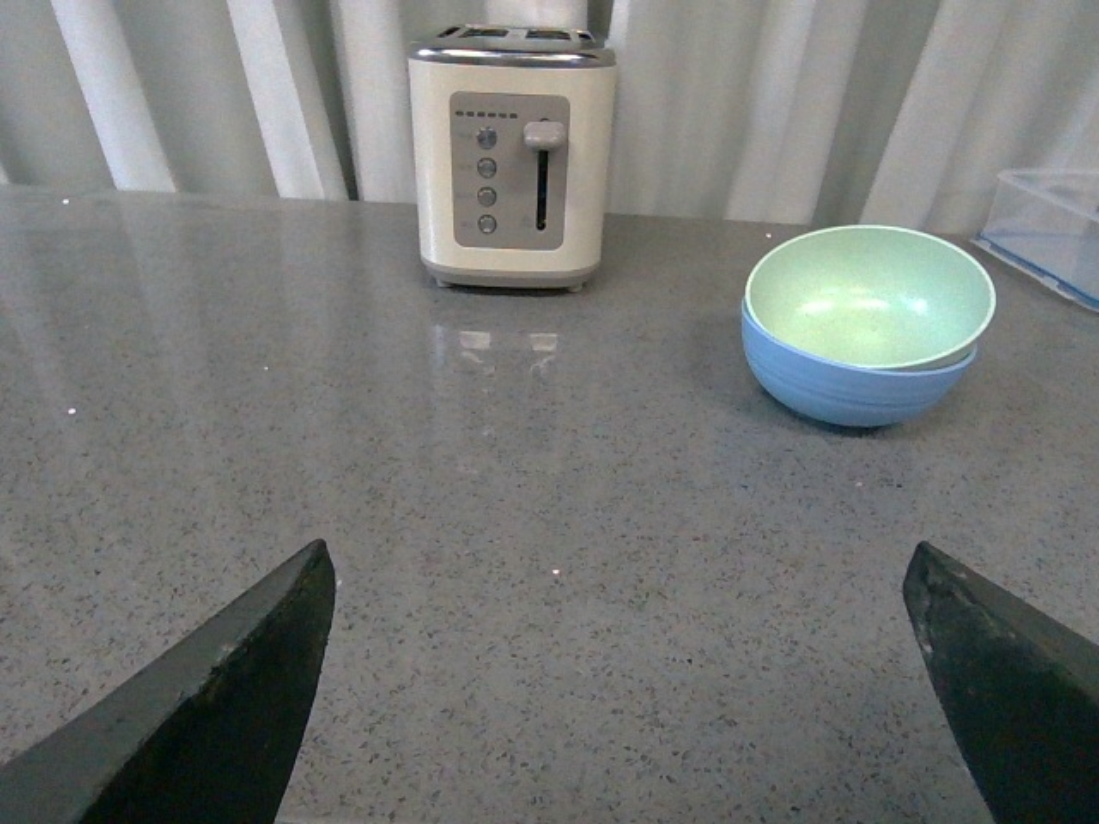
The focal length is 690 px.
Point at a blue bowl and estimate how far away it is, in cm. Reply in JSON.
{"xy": [837, 393], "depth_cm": 36.9}
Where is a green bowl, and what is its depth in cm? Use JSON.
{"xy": [861, 296], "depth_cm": 45.4}
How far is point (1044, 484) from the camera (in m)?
0.368
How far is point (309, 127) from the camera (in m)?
0.726
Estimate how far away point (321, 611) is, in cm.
9.6
